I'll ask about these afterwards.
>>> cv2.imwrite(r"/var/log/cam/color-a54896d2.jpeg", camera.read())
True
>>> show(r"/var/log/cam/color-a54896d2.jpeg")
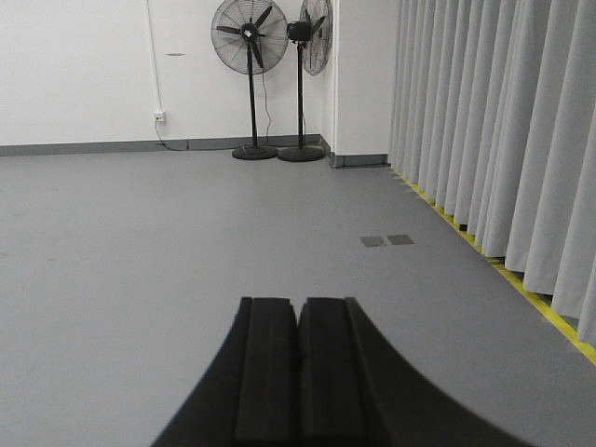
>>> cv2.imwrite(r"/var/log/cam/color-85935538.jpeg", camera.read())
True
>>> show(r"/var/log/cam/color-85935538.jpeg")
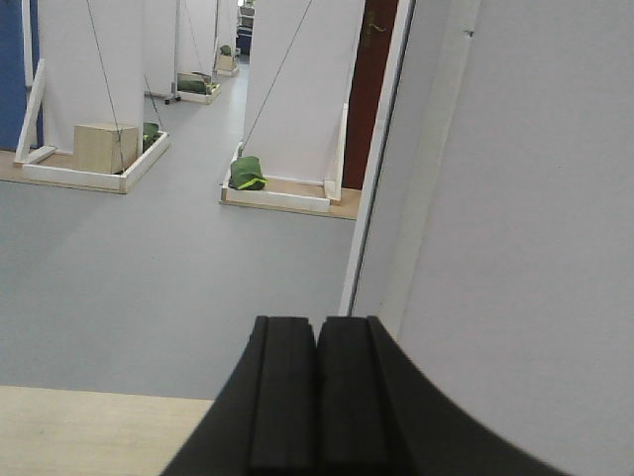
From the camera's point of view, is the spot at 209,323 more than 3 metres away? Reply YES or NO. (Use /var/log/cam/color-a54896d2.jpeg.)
NO

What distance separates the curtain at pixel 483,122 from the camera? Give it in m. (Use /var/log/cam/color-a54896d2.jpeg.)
2.07 metres or so.

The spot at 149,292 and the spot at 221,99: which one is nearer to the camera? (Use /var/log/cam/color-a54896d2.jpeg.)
It looks like the spot at 149,292 is nearer.

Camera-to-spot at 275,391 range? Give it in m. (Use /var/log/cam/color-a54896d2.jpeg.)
Roughly 0.09 metres.

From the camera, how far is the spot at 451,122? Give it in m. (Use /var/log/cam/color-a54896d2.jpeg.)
That's 2.42 metres.

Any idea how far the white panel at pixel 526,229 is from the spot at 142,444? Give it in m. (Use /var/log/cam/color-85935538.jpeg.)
1.04 metres or so.

